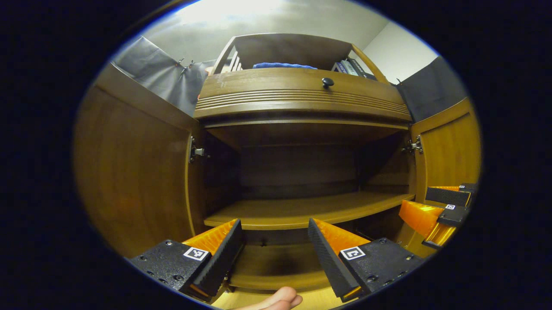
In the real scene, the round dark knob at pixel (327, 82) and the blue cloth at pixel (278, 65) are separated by 14.7 cm, point to point.
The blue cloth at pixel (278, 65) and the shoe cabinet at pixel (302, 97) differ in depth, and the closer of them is the shoe cabinet.
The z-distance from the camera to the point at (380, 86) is 24.6 cm.
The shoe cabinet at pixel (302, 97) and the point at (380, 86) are 25.9 cm apart.
